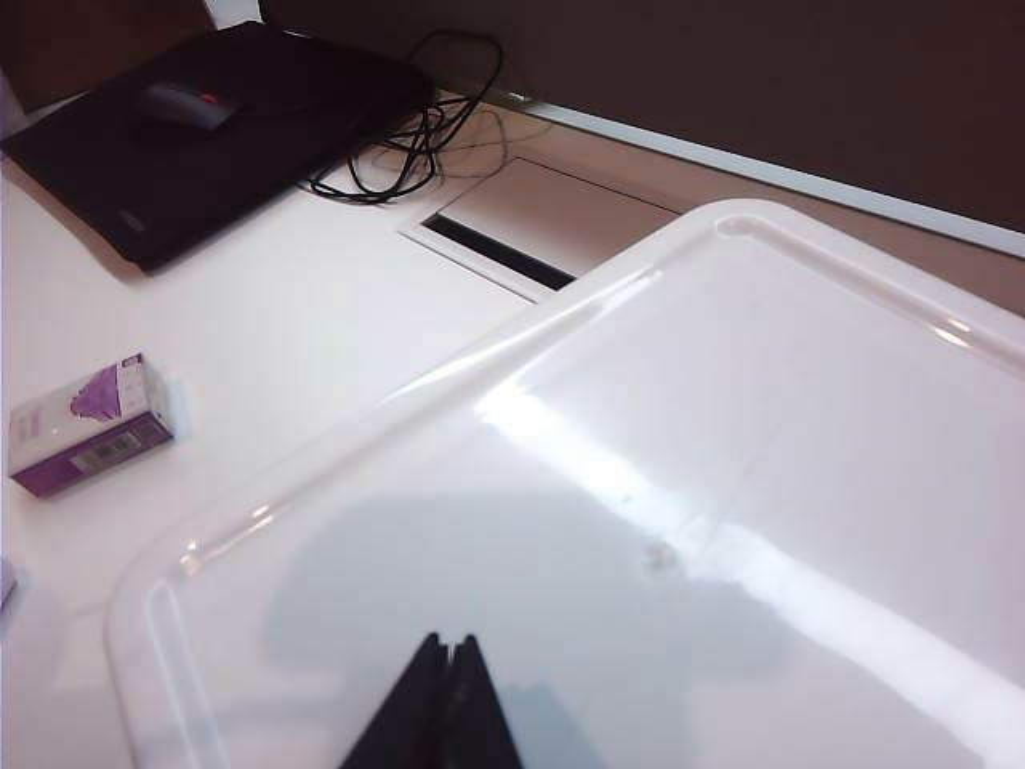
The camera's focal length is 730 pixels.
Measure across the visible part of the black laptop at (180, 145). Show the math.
Actual size ~ 27.5 cm
Edge pixels: (71, 210), (347, 48)
Size in the image = sqrt((347 - 71)**2 + (210 - 48)**2) = 320 px
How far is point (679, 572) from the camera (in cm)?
24.1
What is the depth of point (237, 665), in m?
0.25
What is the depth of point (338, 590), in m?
0.26
